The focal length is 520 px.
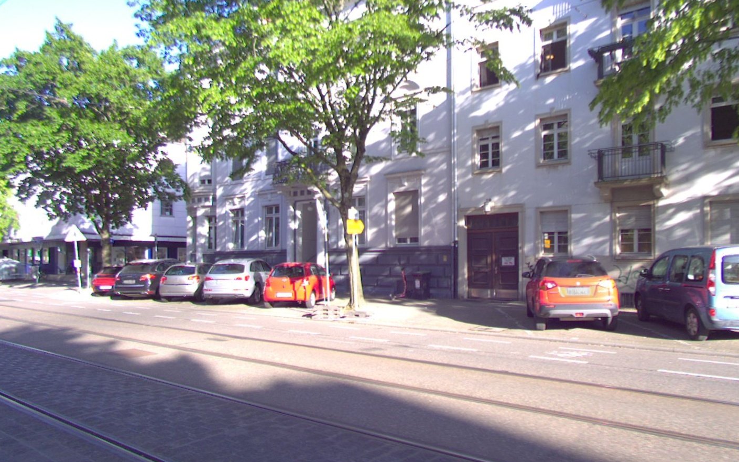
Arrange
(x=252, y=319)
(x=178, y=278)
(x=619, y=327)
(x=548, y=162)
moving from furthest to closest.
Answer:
(x=178, y=278) > (x=548, y=162) > (x=252, y=319) > (x=619, y=327)

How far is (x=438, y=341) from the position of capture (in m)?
10.9

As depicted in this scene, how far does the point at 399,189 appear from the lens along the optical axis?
21518mm

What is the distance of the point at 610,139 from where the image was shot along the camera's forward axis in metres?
16.2

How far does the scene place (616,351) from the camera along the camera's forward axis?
9264 mm

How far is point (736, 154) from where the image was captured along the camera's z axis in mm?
13941

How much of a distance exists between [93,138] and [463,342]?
18.3 meters

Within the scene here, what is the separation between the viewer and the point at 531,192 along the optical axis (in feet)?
58.4

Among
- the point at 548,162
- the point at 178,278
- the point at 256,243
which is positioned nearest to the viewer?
the point at 548,162

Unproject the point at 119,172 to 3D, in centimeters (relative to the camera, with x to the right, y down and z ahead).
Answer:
(-1102, -251, 2398)

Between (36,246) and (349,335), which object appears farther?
(36,246)

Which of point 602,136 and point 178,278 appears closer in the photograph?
point 602,136

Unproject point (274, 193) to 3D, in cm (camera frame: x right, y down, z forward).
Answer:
(-467, -181, 2639)

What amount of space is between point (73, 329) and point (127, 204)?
15.1 metres

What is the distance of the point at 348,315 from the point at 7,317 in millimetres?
10377

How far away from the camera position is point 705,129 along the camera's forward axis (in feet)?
47.3

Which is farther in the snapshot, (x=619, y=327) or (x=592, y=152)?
(x=592, y=152)

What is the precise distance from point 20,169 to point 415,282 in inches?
649

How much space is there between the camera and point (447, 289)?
19716 mm

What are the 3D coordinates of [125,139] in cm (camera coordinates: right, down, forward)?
(-1021, -373, 2273)

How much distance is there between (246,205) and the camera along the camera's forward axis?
28.1 meters

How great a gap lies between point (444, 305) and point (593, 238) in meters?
5.50

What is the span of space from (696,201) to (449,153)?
8.61 meters
